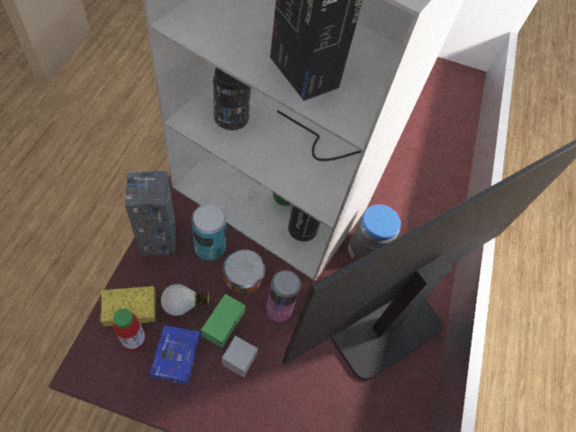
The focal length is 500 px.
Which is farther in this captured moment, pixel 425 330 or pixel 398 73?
pixel 425 330

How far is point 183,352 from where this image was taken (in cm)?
90.5

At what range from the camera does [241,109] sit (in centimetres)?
89.1

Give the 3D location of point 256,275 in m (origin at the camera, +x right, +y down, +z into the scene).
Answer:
(-0.062, 0.120, 0.992)

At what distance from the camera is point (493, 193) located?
0.63m

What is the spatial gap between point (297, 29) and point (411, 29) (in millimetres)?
185

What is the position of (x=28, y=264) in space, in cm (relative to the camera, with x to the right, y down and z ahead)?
(-91.7, 17.0, 175.2)

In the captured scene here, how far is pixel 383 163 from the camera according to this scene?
0.94m

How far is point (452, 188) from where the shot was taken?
1.21 metres

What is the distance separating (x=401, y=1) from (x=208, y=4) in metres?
0.40

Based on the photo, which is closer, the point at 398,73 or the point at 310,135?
the point at 398,73

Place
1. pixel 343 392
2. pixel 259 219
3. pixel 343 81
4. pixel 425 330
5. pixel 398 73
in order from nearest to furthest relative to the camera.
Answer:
pixel 398 73
pixel 343 81
pixel 343 392
pixel 425 330
pixel 259 219

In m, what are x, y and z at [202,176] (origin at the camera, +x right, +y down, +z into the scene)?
(-0.195, -0.090, 1.136)

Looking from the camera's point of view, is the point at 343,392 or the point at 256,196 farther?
the point at 256,196

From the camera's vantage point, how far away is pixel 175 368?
2.915 feet

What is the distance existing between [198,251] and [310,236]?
236 mm

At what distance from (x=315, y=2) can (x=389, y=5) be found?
0.730ft

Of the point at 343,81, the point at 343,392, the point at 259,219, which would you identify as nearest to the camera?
the point at 343,81

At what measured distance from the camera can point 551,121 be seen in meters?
2.42

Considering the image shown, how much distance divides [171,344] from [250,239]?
0.28 m

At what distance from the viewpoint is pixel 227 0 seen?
798 mm

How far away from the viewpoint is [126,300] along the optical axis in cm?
93.5

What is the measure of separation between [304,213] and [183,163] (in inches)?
12.06
